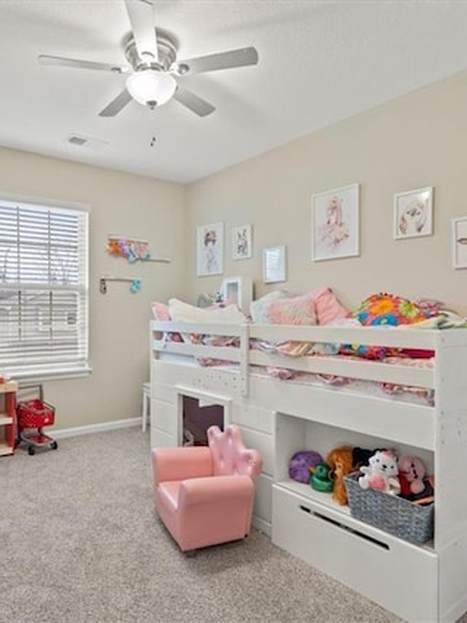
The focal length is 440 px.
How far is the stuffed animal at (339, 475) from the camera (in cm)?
202.0
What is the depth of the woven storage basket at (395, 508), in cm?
167.9
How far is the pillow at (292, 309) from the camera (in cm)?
313.7
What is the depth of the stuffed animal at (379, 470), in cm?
178.8
